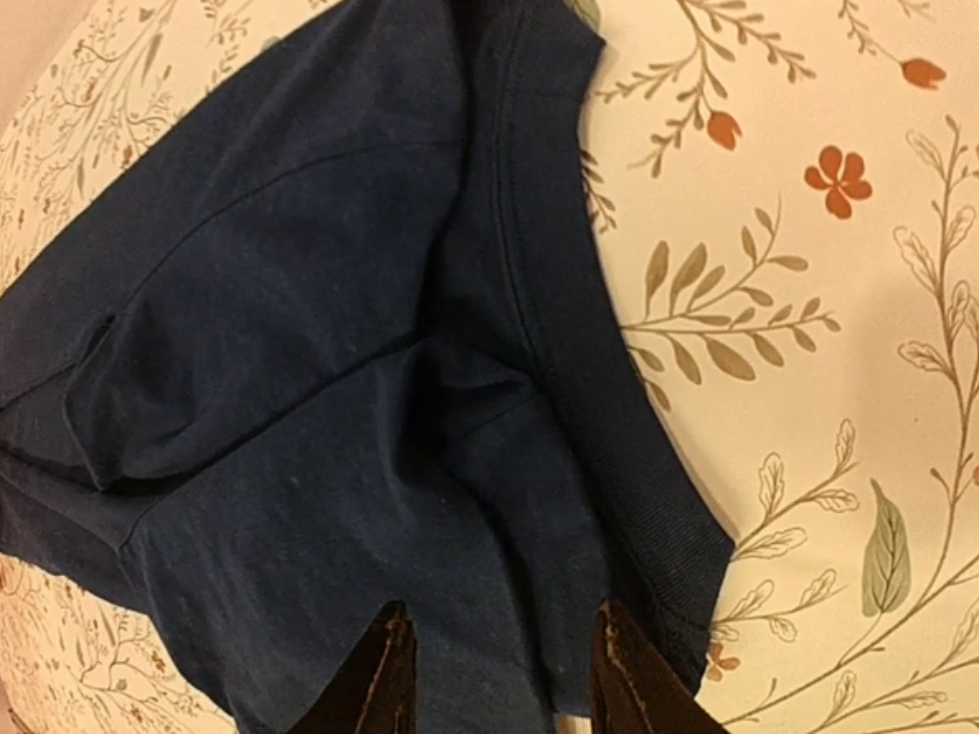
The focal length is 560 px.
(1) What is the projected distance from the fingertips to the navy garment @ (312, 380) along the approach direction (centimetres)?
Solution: 8.5 centimetres
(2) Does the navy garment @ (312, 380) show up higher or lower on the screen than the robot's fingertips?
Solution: higher
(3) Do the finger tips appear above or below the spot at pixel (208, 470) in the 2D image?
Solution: below
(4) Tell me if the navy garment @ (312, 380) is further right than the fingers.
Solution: no
